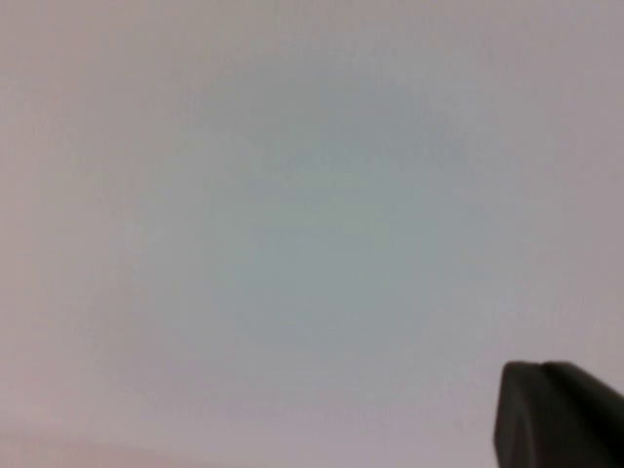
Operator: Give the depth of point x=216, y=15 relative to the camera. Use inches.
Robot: 13.9 inches, roughly.
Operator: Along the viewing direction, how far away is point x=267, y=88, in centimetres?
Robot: Roughly 36.7 centimetres.
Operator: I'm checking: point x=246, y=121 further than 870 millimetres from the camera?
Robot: no
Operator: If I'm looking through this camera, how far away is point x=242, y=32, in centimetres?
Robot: It's 35.5 centimetres away.
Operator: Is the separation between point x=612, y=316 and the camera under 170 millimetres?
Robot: no
